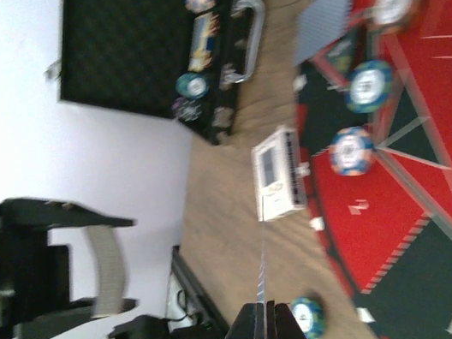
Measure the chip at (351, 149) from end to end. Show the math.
Physical size ≈ 4.1 cm
Opposite edges: (349, 127), (354, 176)
Size in pixels = √((354 - 349)² + (176 - 127)²) = 49 px
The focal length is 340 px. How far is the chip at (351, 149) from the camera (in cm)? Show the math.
Depth = focal length × physical size / size in pixels = 340 × 4.1 / 49 = 28.4 cm
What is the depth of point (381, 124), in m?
0.26
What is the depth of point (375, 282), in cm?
26.2
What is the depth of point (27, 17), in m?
0.55
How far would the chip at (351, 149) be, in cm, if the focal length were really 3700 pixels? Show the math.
Depth = focal length × physical size / size in pixels = 3700 × 4.1 / 49 = 309.6 cm
